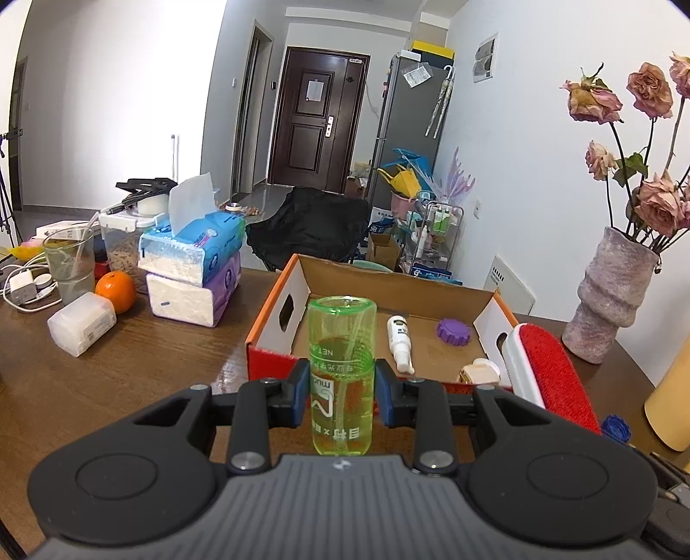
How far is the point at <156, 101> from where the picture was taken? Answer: around 203 centimeters
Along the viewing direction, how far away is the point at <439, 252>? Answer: around 200 centimeters
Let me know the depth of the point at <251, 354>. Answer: around 28 centimeters
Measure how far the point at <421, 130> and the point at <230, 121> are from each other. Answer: around 181 centimeters
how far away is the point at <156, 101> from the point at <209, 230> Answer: around 261 centimeters
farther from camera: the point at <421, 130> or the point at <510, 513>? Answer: the point at <421, 130>
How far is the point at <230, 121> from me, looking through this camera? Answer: around 270 centimeters
